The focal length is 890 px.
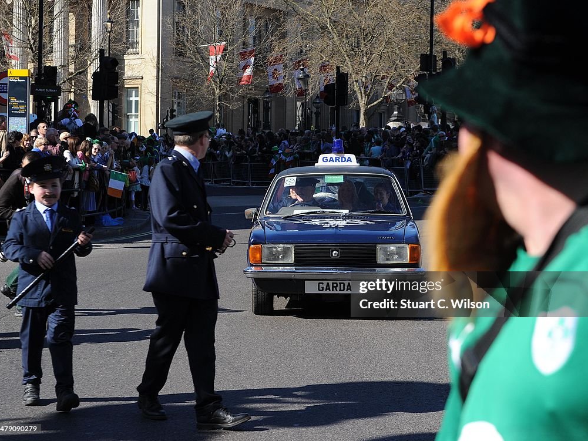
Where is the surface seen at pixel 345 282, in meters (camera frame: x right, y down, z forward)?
(0.49, 0.59, 8.45)

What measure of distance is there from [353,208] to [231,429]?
4.46 metres

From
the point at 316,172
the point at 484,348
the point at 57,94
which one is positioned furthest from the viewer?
the point at 57,94

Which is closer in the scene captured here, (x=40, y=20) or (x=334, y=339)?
(x=334, y=339)

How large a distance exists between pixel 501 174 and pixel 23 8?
135 feet

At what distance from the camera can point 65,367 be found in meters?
5.59

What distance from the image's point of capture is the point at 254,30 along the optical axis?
2046 inches

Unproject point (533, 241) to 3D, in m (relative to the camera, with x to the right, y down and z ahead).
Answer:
(0.28, 0.02, 1.05)

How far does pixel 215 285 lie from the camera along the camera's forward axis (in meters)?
5.33

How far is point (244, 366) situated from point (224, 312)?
236 centimetres

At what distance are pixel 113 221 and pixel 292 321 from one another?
33.4 feet

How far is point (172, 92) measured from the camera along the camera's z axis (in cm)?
5223

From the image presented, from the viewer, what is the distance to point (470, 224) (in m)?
1.17

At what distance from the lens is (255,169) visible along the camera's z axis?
1271 inches

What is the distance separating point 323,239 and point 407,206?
4.97 feet

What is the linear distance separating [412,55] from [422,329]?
34989 millimetres

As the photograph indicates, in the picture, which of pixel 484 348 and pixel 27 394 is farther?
pixel 27 394

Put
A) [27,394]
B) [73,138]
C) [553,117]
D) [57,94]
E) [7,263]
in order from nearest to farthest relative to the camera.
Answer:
[553,117]
[27,394]
[7,263]
[73,138]
[57,94]

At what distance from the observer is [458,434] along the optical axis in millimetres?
1119

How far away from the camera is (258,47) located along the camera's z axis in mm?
51652

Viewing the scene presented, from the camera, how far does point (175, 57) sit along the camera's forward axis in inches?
2029

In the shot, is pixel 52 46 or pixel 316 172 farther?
pixel 52 46

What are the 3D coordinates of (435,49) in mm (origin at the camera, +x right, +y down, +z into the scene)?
(6998, -8450, 43798)
